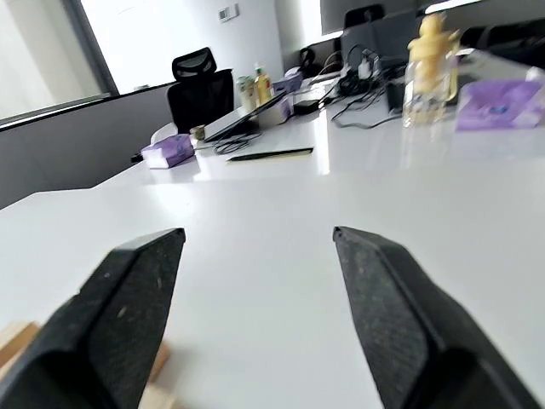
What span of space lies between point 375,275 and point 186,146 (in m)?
0.78

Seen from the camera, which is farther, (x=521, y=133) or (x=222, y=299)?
(x=521, y=133)

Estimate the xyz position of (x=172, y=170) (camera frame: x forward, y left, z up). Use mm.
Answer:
(702, 251, 130)

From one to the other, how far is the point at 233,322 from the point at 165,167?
23.94 inches

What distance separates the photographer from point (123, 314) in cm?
6.4

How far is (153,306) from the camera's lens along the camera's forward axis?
0.08 metres

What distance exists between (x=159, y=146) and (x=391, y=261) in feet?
2.50

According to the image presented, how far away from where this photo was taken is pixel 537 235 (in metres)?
0.24

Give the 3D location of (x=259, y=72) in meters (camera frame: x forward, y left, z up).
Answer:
(1.138, 0.025, 0.644)

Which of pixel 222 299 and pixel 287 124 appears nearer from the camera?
pixel 222 299

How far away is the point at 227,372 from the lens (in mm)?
196

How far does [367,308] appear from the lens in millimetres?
76

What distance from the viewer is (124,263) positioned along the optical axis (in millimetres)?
68

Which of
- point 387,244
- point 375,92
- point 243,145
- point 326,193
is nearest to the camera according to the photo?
point 387,244

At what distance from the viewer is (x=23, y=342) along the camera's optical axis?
250mm

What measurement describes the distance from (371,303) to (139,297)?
0.06m

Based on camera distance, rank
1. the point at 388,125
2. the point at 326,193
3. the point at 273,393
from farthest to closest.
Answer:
the point at 388,125 > the point at 326,193 > the point at 273,393

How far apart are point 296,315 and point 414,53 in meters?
0.57

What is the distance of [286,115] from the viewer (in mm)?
890

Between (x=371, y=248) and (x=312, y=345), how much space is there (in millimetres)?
155

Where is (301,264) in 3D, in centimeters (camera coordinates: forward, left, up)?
(27.8, -3.9, -4.9)

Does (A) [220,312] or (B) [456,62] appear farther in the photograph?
(B) [456,62]

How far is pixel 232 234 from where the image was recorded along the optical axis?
359 mm
